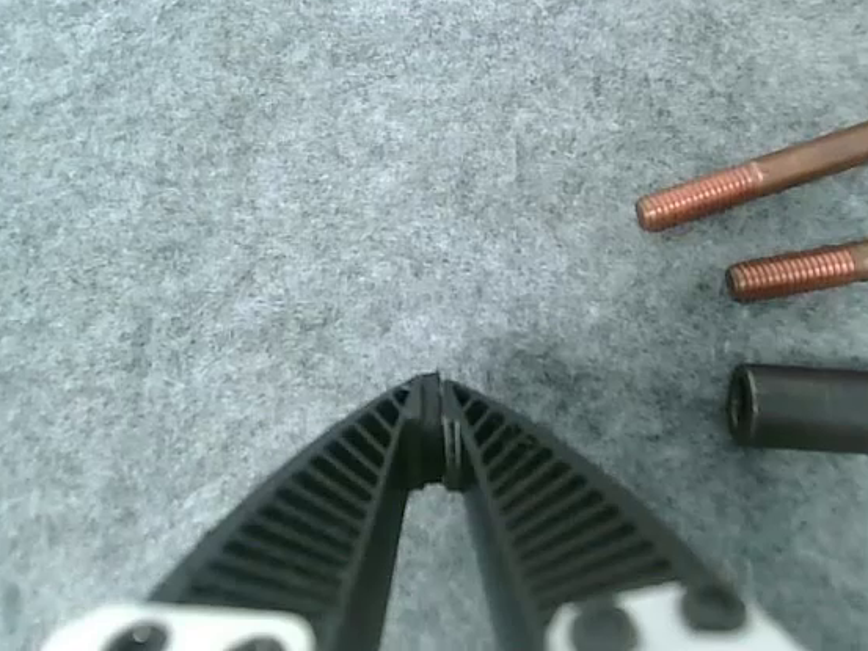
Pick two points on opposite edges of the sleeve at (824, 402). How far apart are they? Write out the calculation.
Physical size: about 1.7 cm
Opposite edges: (822, 450), (827, 367)
Size in the image = sqrt((827 - 822)^2 + (450 - 367)^2) = 83 px
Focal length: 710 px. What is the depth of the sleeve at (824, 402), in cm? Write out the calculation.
Depth = focal length * physical size / size in the image = 710 * 1.7 / 83 = 14.5 cm
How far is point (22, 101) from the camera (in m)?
0.203
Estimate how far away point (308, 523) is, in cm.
9.0
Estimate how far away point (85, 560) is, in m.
0.157
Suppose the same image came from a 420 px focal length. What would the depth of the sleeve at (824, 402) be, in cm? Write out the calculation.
Depth = focal length * physical size / size in the image = 420 * 1.7 / 83 = 8.6 cm
